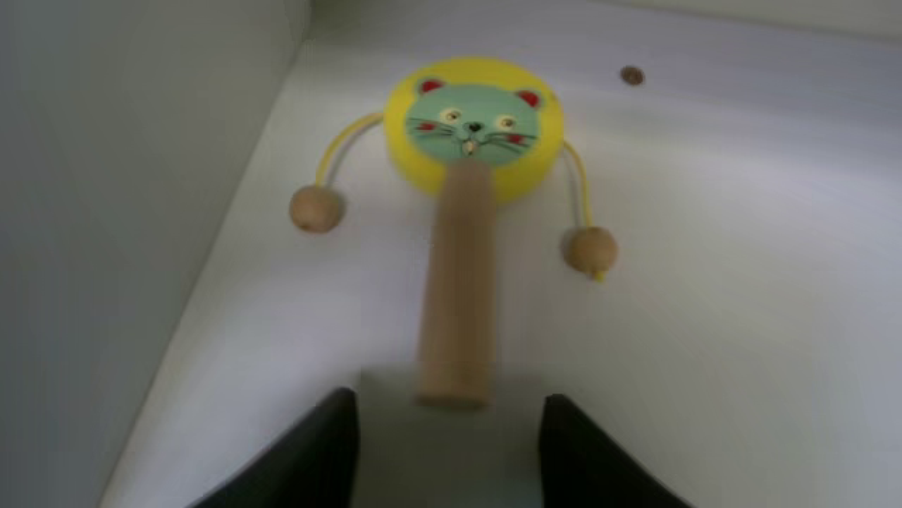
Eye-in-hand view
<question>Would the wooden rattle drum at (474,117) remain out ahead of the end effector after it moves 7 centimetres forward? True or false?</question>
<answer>true</answer>
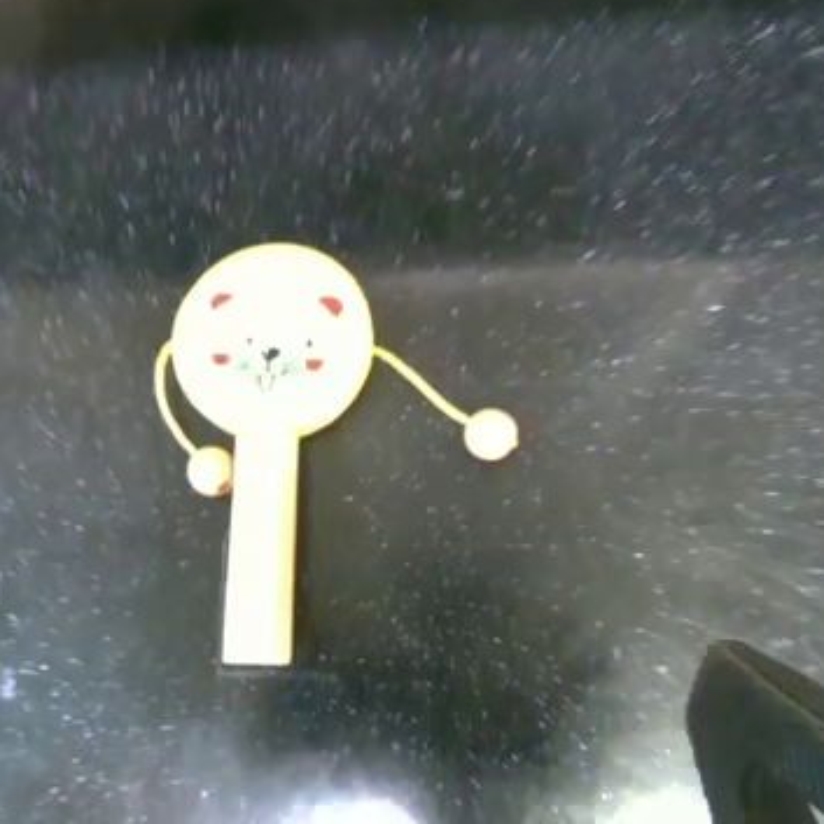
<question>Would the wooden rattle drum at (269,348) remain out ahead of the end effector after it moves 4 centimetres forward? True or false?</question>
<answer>true</answer>
